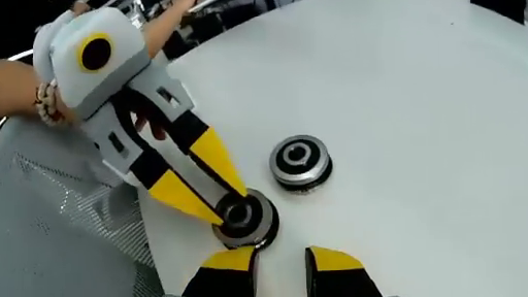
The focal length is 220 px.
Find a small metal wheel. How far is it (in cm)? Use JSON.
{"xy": [299, 162], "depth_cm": 14.4}
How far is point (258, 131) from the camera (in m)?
0.206
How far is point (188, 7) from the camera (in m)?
0.510
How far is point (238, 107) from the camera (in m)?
0.244
